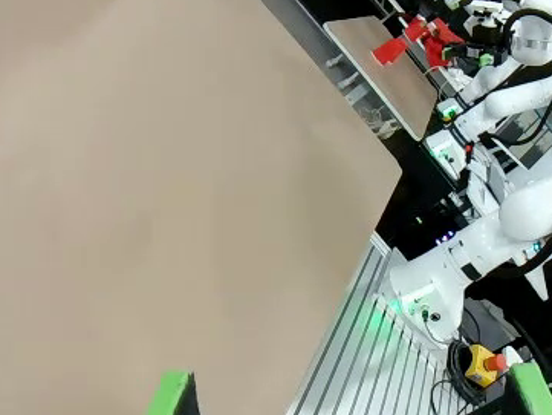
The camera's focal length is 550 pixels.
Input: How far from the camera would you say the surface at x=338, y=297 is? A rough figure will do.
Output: 0.74 m
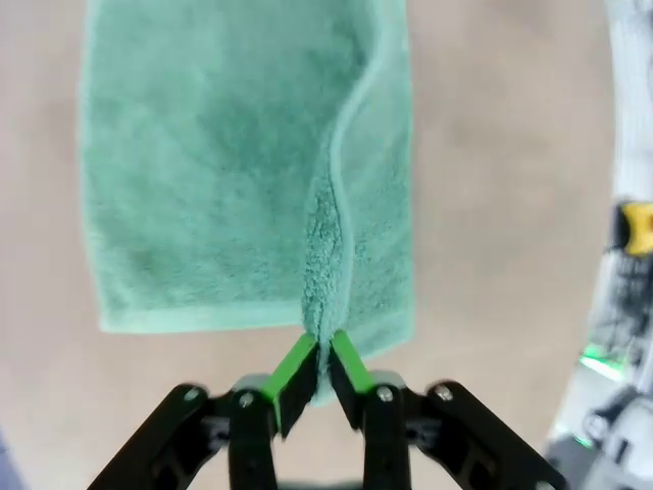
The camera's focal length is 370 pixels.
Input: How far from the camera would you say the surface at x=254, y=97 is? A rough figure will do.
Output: 0.21 m
